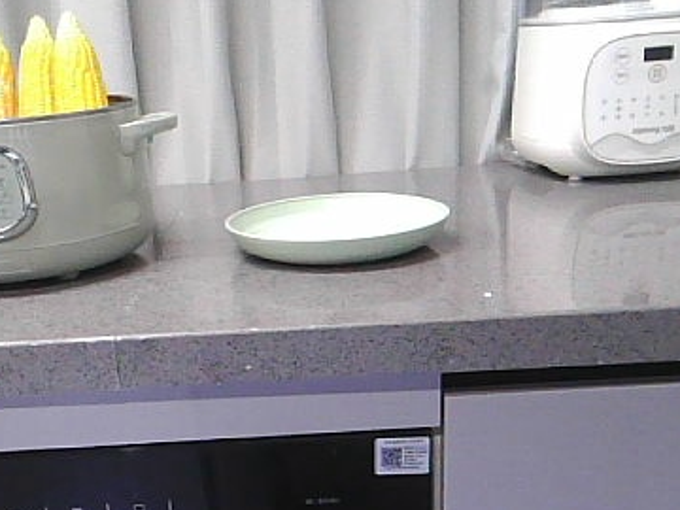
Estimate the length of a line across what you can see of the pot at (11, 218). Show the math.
Real span ≈ 12.3 cm
Opposite edges: (4, 120), (17, 280)
Span in the image = √((17 − 4)² + (280 − 120)²) = 161 px
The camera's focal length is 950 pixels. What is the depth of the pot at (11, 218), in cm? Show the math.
Distance = focal length × real span / span in the image = 950 × 12.3 / 161 = 72.6 cm
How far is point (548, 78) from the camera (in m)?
1.036
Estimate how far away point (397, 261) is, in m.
0.784
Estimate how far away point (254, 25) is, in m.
1.193
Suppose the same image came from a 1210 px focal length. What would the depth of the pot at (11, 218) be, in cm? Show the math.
Distance = focal length × real span / span in the image = 1210 × 12.3 / 161 = 92.4 cm
